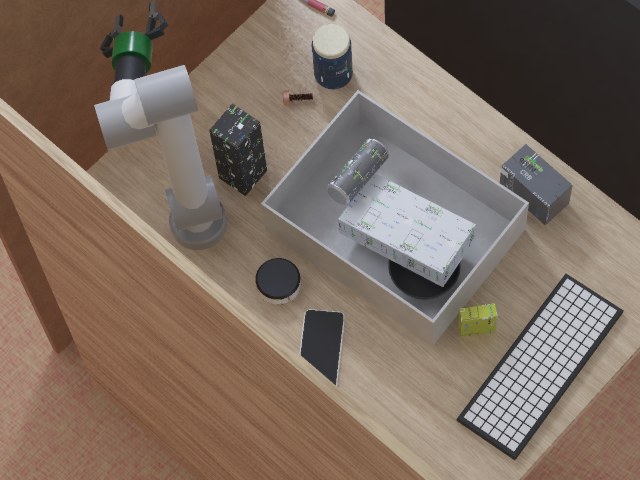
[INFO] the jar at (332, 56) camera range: 369cm
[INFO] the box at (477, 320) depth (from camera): 352cm
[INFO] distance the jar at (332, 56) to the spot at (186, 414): 81cm
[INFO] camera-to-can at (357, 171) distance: 359cm
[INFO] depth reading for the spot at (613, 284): 362cm
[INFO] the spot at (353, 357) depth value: 358cm
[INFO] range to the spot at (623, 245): 365cm
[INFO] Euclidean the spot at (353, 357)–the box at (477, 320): 25cm
